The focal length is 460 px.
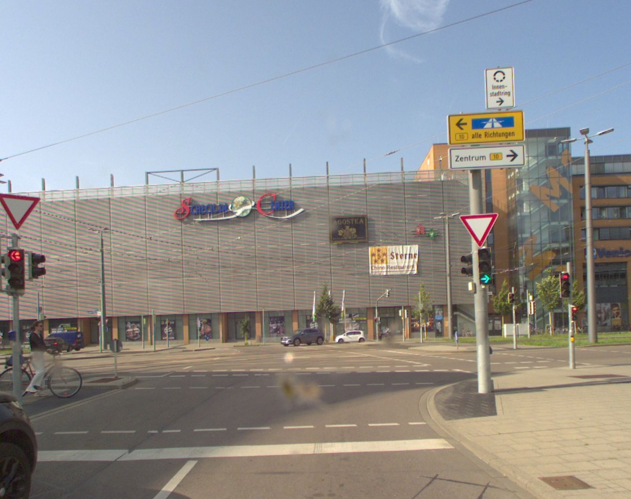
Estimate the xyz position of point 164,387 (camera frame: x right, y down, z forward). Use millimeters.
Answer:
(-4039, 3595, 11545)

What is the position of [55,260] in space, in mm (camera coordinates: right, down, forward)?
(-38471, 1528, 66447)

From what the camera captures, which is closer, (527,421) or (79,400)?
(527,421)

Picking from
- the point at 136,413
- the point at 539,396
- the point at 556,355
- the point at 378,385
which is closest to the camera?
the point at 136,413

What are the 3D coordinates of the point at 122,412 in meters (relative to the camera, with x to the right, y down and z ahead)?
(-3.62, 2.96, 8.00)

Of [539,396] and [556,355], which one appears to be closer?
[539,396]

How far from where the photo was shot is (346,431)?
6452 millimetres

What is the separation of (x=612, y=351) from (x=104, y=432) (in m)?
22.6

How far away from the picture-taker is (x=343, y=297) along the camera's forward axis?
62.8 metres

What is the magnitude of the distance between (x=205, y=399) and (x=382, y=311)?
5880 cm

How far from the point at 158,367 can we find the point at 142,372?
2266mm

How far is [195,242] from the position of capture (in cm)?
6650

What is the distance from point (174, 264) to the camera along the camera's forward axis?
66.1 metres

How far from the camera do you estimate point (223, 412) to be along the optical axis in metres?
7.98

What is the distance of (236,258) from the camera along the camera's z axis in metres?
66.4

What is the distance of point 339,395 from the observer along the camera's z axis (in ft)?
33.1

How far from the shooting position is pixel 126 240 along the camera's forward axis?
66.8 meters

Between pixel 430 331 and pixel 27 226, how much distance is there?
196 ft

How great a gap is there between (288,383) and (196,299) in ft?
181

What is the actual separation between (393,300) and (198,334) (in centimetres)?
2851

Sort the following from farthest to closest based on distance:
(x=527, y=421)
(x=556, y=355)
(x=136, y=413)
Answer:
(x=556, y=355) → (x=136, y=413) → (x=527, y=421)

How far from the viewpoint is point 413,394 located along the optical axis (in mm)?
10273

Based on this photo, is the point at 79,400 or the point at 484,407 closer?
the point at 484,407
